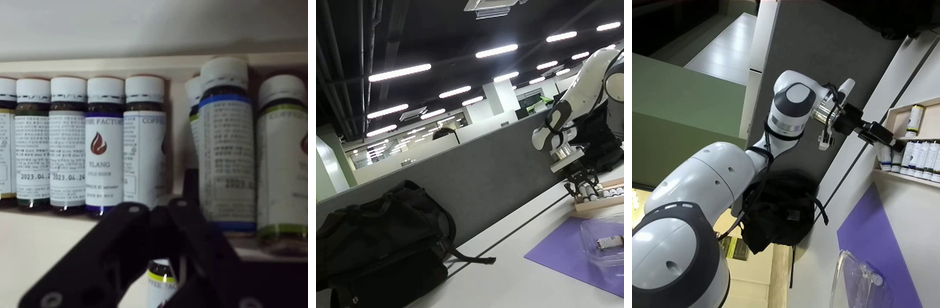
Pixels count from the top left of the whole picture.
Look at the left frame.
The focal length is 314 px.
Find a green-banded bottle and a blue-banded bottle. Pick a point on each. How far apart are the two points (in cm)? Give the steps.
Green-banded bottle: pixel (289, 171), depth: about 12.7 cm
Blue-banded bottle: pixel (226, 162), depth: about 13.3 cm
Gap across the image: about 2.5 cm
Depth gap = 13.3 - 12.7 = 0.6 cm
Total distance = sqrt(gap across the image^2 + depth gap^2) = sqrt(2.5^2 + 0.6^2) = 2.6 cm
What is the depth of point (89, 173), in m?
0.172
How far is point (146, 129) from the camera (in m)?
0.162
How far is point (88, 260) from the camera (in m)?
0.092
